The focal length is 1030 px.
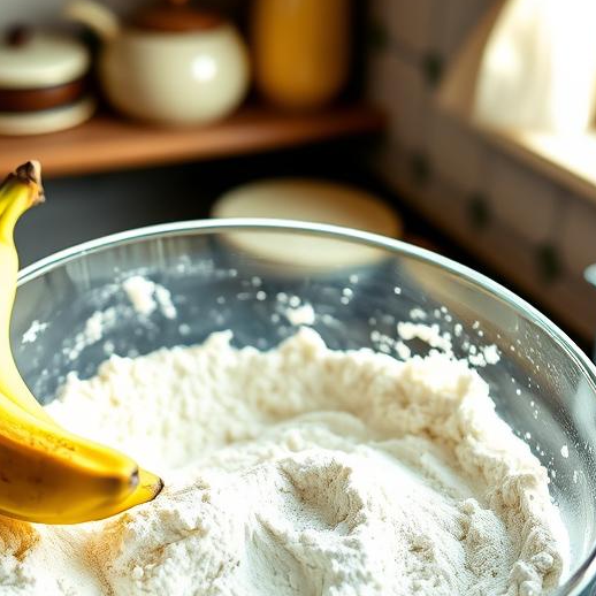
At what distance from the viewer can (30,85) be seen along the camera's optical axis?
1.37 meters

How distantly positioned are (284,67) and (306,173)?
24cm

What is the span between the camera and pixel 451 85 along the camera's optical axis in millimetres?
1219

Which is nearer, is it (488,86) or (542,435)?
(542,435)

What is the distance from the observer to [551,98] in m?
1.16

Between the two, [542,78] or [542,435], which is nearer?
[542,435]

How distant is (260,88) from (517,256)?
489 mm

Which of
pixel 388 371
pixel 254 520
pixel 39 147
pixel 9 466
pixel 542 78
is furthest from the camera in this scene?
pixel 39 147

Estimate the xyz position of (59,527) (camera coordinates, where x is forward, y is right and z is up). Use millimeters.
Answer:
(635, -150, -145)

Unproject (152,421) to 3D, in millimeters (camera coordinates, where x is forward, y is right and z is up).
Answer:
(796, -114, -97)

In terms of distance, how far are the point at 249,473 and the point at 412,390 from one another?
0.16 metres

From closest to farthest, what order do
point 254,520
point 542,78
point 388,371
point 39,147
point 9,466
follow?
point 9,466, point 254,520, point 388,371, point 542,78, point 39,147

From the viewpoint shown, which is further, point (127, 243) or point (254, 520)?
point (127, 243)

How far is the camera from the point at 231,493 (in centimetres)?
66

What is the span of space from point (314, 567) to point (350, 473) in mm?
76

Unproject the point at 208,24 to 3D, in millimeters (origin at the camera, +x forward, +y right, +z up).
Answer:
(1422, -122, 368)

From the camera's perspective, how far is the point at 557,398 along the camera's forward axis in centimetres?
72

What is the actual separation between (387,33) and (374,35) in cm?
4

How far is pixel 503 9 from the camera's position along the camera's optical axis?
3.68 ft

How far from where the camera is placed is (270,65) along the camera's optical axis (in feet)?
4.93

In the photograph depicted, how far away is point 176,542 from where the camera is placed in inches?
24.4

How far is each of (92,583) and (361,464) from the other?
19 centimetres

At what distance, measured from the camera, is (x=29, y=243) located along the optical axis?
1.52 meters
